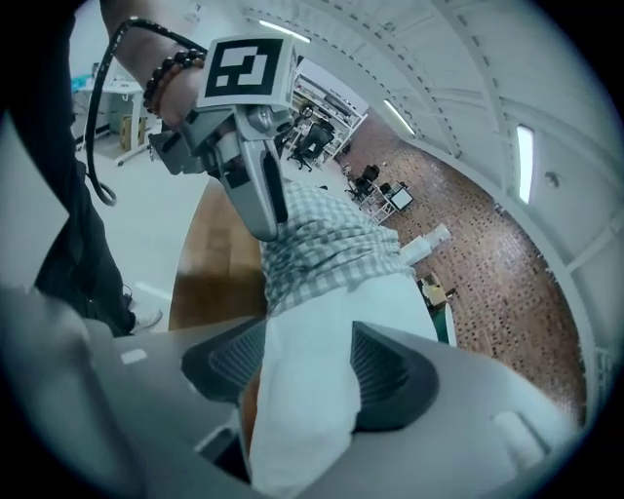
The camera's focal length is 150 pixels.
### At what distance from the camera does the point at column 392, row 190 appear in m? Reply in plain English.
Measured from the camera, the point at column 392, row 190 is 3.19 m away.

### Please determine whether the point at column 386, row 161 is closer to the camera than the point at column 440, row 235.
No

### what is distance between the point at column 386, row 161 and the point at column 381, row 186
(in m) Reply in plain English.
The distance separating the point at column 386, row 161 and the point at column 381, row 186 is roughly 1.67 m.

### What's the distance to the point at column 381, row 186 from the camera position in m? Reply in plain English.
In this image, the depth of the point at column 381, row 186 is roughly 3.34 m.

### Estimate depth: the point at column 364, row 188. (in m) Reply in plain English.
The point at column 364, row 188 appears at a camera distance of 3.73 m.

